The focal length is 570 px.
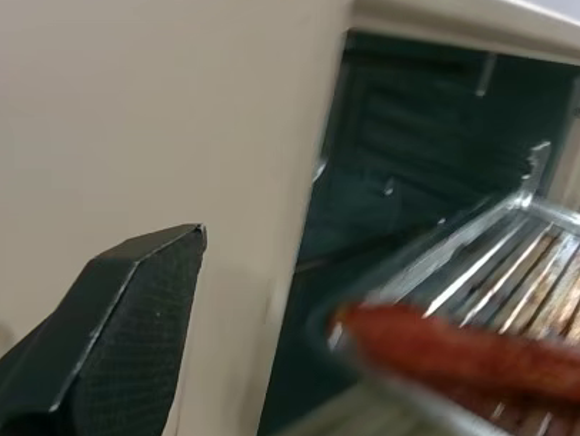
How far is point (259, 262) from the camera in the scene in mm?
139

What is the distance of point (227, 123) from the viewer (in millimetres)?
137

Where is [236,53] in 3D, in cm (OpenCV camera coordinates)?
(-1.2, -3.8, 13.1)

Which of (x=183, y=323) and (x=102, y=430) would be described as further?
(x=183, y=323)

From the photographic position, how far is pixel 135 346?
0.074 metres

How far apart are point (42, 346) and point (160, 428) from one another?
0.083 feet

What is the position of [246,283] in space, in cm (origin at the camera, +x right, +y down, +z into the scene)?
(-1.1, 1.6, 14.4)

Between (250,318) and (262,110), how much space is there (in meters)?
0.053

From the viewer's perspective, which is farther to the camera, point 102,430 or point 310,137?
point 310,137

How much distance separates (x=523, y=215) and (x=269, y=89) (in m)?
0.278

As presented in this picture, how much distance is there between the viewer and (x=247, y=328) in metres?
0.147

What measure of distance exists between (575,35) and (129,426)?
0.729ft

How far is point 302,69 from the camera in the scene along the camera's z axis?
120 mm

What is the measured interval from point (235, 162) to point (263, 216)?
0.049 ft

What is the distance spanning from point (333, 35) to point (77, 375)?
83 mm

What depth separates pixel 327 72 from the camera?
120 millimetres

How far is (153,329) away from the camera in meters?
0.080

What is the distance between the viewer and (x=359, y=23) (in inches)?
4.87

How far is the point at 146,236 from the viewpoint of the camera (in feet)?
0.304

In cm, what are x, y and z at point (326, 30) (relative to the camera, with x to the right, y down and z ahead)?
(0.8, -3.9, 11.5)
